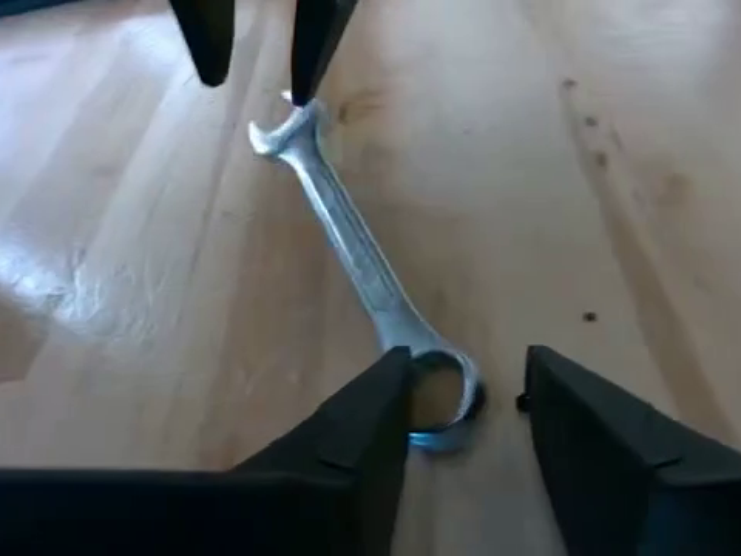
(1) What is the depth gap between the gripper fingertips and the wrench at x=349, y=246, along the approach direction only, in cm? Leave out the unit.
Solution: 4.9
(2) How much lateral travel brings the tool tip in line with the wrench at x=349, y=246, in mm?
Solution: 34 to the left
